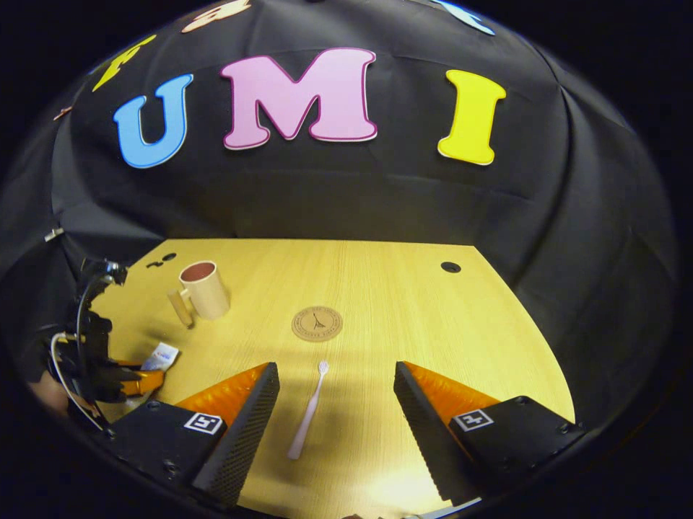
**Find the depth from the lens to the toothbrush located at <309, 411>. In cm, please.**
23.4 centimetres, roughly.

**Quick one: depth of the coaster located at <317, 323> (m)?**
It's roughly 0.390 metres from the lens.

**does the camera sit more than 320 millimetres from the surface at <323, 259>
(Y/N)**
Y

